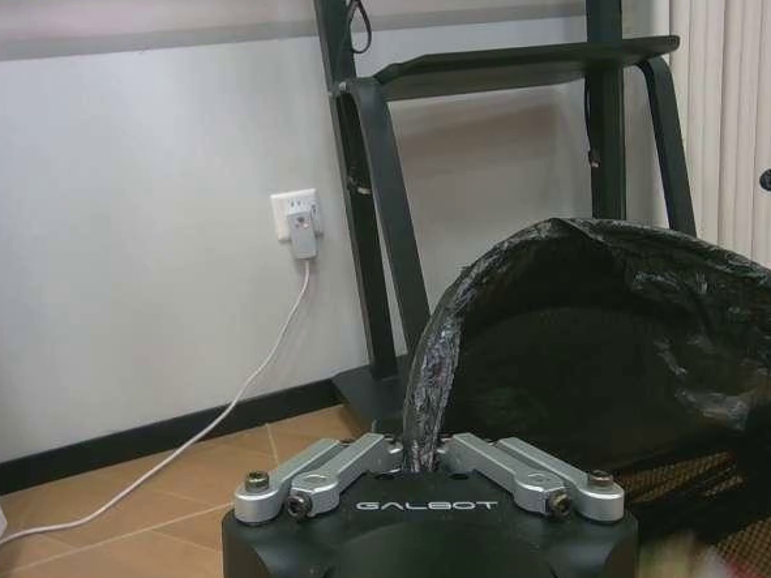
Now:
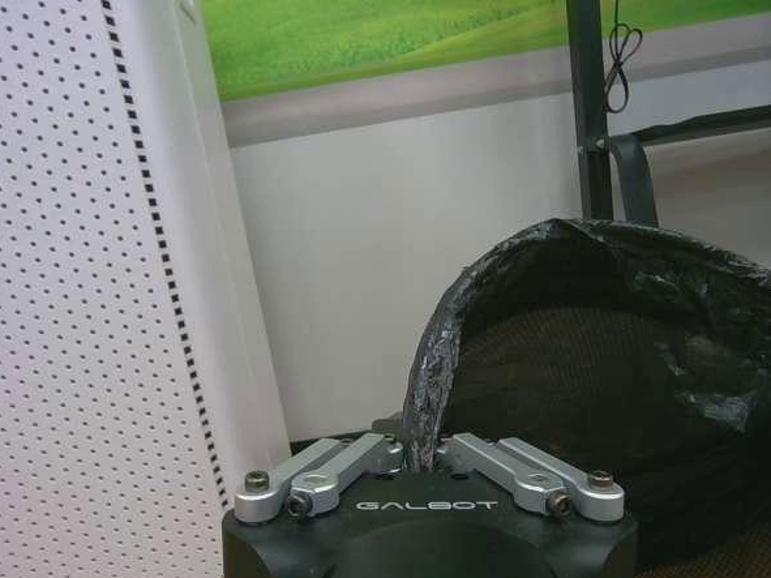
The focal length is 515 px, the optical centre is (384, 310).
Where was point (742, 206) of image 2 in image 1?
[503, 167]
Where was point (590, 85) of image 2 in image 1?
[330, 15]
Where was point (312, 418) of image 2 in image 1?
[39, 431]
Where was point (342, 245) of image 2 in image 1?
[54, 211]
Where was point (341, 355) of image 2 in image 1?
[69, 347]
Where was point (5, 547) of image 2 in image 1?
out of view
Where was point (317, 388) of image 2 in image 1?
[41, 390]
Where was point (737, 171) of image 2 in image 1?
[496, 131]
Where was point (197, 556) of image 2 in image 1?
out of view
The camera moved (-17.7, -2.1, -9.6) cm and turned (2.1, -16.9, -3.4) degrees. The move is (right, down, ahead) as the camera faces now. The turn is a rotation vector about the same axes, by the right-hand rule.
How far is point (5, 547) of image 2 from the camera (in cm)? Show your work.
In image 1: out of view, so can't triangulate
Depth ≈ 56.2 cm
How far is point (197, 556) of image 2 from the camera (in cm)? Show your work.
In image 1: out of view, so can't triangulate
Depth ≈ 57.6 cm
